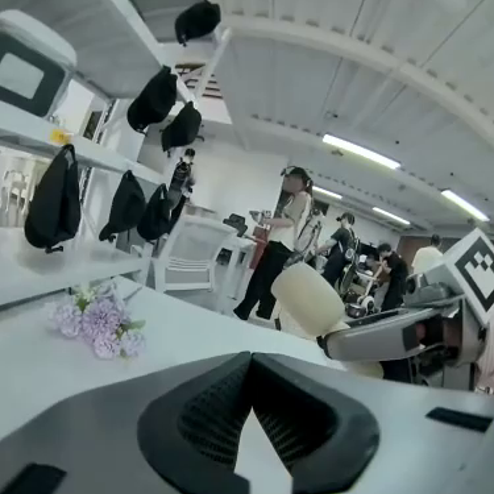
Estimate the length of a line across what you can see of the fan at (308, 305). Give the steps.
Physical size ≈ 4.4 cm
Opposite edges: (293, 319), (330, 285)
Size in the image = √((330 - 293)² + (319 - 285)²) = 50 px
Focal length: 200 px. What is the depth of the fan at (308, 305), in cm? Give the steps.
Distance from the camera = focal length · physical size / size in the image = 200 · 4.4 / 50 = 17.6 cm
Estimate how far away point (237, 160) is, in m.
4.130
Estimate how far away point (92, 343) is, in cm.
27.6
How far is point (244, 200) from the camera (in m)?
4.186
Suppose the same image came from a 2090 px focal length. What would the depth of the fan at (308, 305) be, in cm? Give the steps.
Distance from the camera = focal length · physical size / size in the image = 2090 · 4.4 / 50 = 183.9 cm
